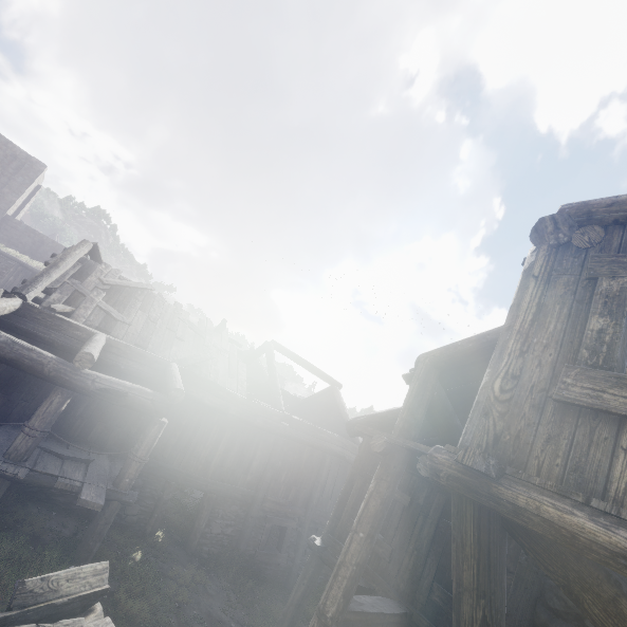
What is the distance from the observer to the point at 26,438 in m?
7.18

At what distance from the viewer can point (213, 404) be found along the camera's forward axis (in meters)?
11.5

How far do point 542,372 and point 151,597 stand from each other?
9.90 meters

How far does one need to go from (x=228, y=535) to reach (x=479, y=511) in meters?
11.2

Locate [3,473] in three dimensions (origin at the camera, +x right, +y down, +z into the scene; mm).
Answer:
(-6283, 3251, 6699)

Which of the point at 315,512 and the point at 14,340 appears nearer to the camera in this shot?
the point at 14,340

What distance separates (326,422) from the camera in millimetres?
18266

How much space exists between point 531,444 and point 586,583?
3.15ft

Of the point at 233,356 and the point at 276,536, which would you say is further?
the point at 276,536

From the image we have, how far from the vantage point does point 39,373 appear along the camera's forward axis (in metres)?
7.41

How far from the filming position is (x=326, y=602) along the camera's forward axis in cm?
513

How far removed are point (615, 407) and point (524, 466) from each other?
2.51 feet

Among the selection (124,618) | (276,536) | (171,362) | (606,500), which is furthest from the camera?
(276,536)

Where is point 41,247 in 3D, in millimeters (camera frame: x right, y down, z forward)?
(-27263, -6481, 33765)

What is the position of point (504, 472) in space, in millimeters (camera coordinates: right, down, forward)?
(1486, 1240, 2617)

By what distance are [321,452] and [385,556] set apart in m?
6.52

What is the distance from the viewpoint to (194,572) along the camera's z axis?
956cm

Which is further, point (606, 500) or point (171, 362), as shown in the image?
point (171, 362)

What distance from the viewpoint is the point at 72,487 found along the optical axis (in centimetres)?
732

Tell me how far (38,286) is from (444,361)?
11.5 m

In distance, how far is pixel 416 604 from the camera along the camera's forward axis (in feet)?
21.4

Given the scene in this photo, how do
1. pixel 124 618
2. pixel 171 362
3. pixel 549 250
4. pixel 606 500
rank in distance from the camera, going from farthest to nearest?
pixel 171 362, pixel 124 618, pixel 549 250, pixel 606 500

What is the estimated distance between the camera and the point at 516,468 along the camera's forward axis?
105 inches
